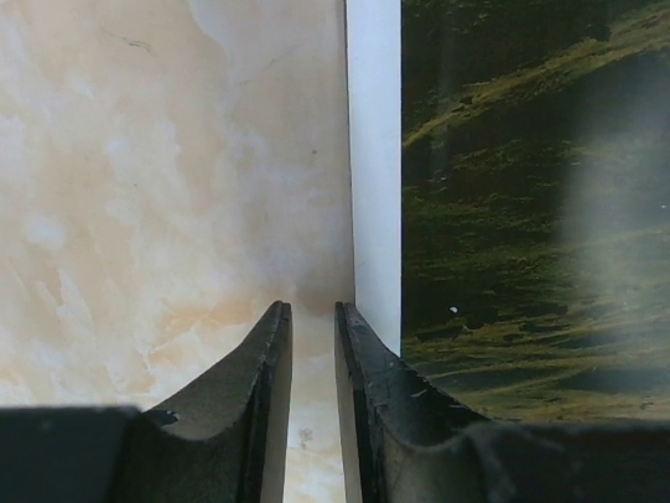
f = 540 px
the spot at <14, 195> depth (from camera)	18 centimeters
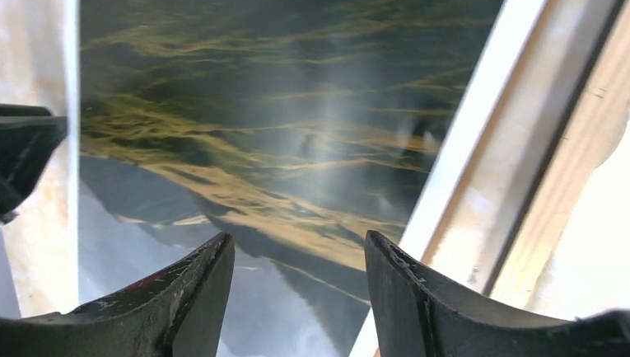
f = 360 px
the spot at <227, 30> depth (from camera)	21 centimeters
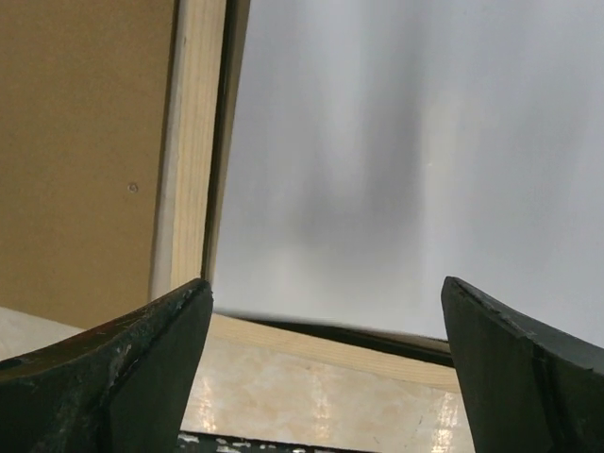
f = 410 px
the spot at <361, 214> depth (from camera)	20 centimeters
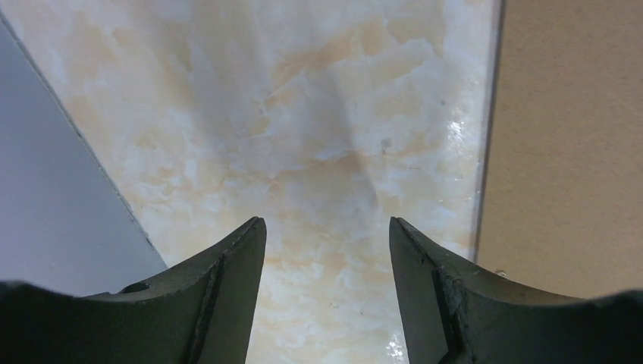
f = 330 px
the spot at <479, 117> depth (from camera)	14 centimeters
